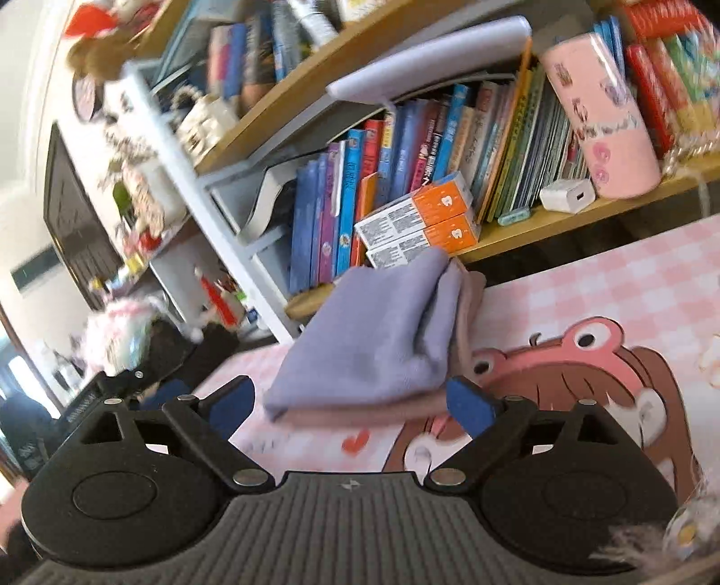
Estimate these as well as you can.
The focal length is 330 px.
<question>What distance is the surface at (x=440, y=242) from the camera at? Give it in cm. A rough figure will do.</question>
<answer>39 cm</answer>
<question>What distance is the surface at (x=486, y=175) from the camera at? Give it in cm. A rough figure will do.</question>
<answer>37 cm</answer>
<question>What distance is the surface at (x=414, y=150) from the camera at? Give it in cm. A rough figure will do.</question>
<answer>40 cm</answer>
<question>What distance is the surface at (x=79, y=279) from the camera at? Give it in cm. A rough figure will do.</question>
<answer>196 cm</answer>
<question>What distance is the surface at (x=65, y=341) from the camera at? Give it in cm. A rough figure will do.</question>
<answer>187 cm</answer>
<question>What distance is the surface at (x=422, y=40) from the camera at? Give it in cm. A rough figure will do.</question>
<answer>34 cm</answer>
